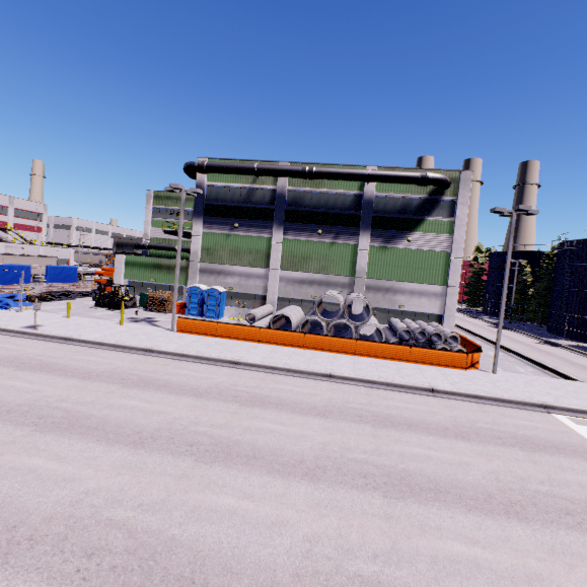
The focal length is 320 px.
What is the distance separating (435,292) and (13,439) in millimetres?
28213

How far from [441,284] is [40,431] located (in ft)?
91.9

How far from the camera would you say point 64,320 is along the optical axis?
2311 cm

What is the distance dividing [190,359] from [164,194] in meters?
39.2

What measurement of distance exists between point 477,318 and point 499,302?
9452 mm

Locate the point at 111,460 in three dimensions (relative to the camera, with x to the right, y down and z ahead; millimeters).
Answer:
(-4722, 4322, 8668)

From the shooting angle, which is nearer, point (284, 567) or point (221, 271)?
point (284, 567)

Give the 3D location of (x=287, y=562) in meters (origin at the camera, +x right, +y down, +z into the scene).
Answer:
(-0.10, 4.96, 6.17)

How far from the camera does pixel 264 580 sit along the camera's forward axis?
5.78 meters

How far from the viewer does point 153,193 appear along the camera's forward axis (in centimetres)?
4942

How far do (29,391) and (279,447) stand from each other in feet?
31.4

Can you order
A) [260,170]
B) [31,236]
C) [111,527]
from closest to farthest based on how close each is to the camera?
[111,527], [260,170], [31,236]

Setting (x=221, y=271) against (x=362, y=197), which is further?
(x=221, y=271)

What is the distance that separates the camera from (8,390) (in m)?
12.2

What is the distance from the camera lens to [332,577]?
5.94 m

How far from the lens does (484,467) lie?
32.2ft

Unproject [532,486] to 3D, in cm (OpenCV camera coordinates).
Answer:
(671, 537, 911)

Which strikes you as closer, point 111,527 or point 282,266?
point 111,527

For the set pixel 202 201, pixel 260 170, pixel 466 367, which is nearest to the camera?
pixel 466 367

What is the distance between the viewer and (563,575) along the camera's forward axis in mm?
6352

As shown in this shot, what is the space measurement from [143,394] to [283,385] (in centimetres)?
583

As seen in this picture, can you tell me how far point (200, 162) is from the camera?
29.4 metres

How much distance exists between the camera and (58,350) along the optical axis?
17.3 meters
